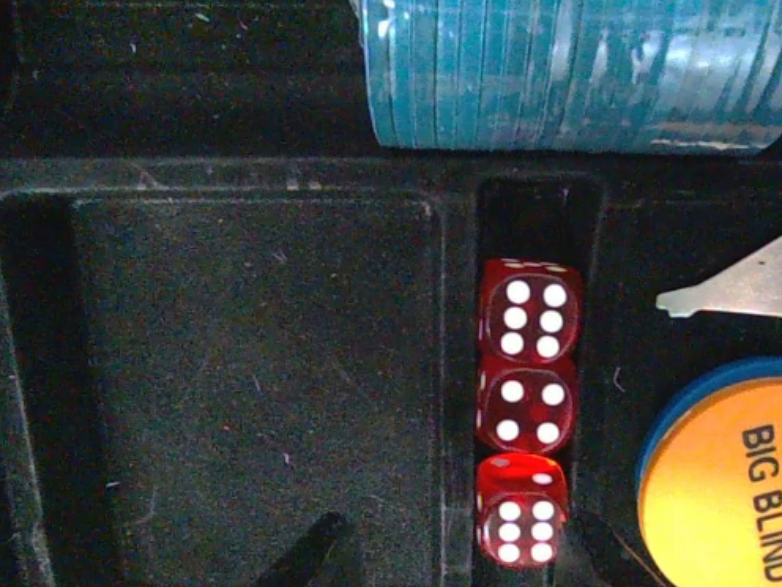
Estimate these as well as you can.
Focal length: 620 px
(1) Quick one: tapping the small key @ <760, 284> to move it farther from the red die @ <519, 486>. right or left side, as seen in the image?
A. left B. right
Solution: A
(2) From the camera, which is not to the left of the other, the red die @ <519, 486> or the orange Big Blind disc?
A. the red die B. the orange Big Blind disc
Solution: B
(3) Gust hitting the orange Big Blind disc on its centre-facing side: would it move left or right in the photo?
A. right B. left
Solution: A
